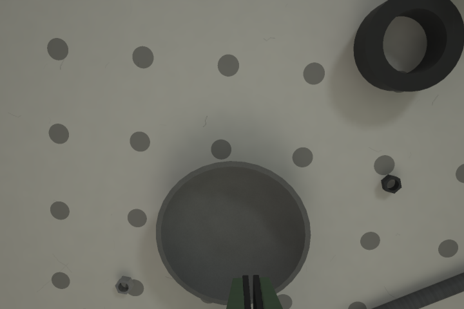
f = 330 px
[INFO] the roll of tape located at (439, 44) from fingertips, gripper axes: 10.6 centimetres right; 6.0 centimetres up; 11.7 centimetres forward
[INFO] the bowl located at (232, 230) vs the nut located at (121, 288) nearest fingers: the bowl
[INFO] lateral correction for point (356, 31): right
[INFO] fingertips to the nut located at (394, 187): 15.5 centimetres
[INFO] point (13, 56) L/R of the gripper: left
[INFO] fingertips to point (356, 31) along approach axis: 13.2 centimetres
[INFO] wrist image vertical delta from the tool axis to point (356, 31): 6.7 centimetres up
